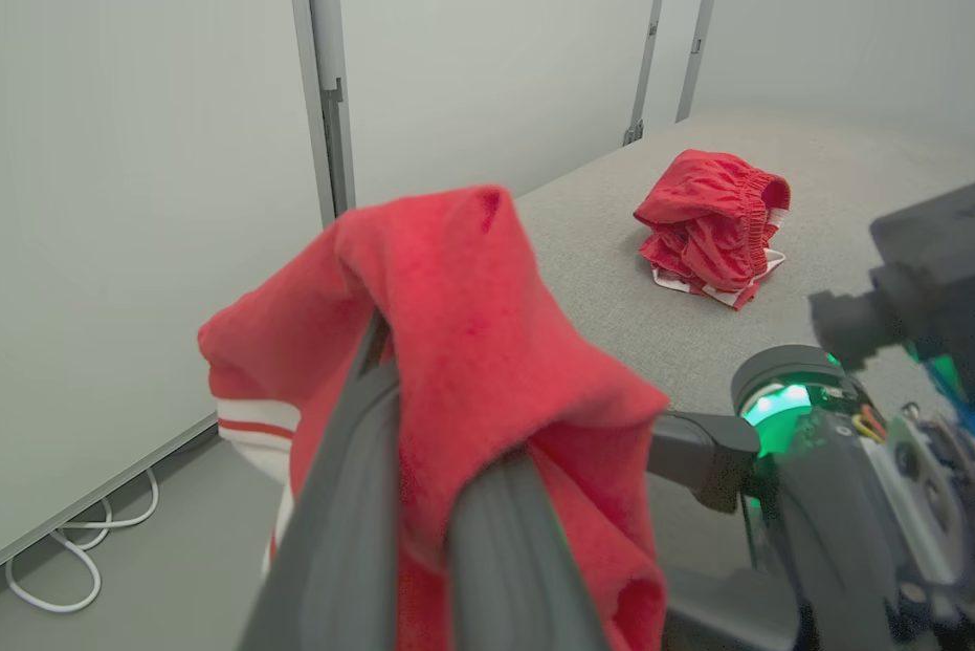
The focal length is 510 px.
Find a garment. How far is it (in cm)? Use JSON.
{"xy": [713, 207], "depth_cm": 43.3}
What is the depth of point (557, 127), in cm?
119.8
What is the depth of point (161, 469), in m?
0.75
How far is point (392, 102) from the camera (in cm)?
80.8
